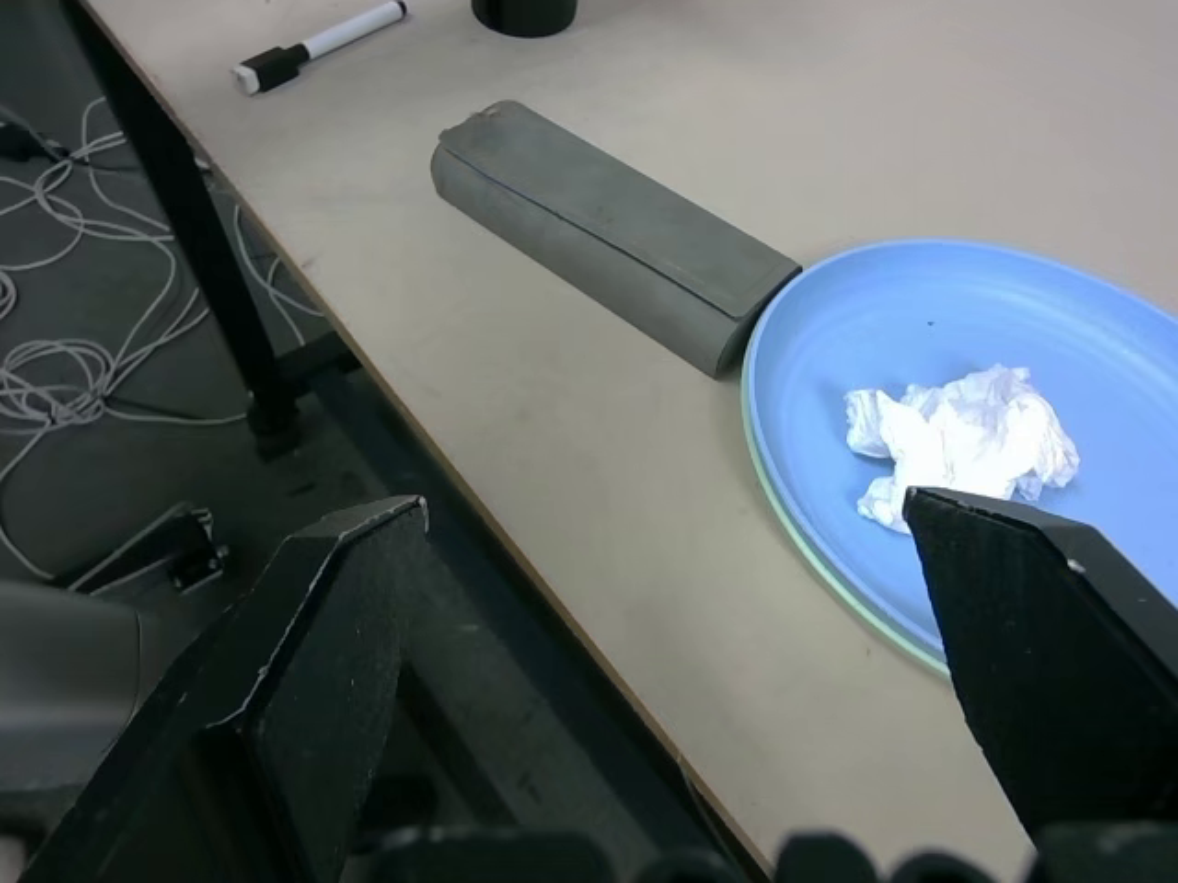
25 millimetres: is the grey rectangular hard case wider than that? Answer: Yes.
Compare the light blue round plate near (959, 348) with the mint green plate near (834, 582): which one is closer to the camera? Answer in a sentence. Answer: Looking at the light blue round plate near (959, 348) and the mint green plate near (834, 582), the camera sits closer to the mint green plate.
